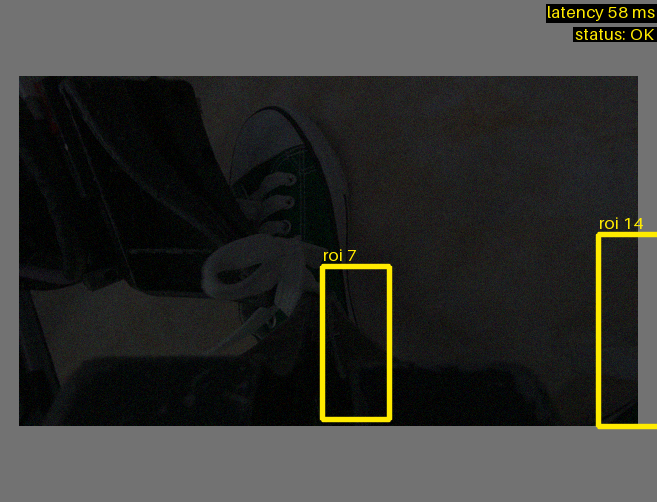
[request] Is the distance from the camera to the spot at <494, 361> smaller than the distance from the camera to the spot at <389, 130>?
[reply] yes
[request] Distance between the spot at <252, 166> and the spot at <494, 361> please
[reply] Somewhere around 18.9 cm.
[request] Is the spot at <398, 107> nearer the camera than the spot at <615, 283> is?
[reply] no
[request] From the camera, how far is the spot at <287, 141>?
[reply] Somewhere near 20.9 cm.
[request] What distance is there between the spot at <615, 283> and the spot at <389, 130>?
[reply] Best guess: 15.6 cm.
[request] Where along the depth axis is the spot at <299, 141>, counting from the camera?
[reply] Approximately 20.9 cm.
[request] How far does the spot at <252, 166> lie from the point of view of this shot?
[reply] The spot at <252, 166> sits about 21.5 cm away.
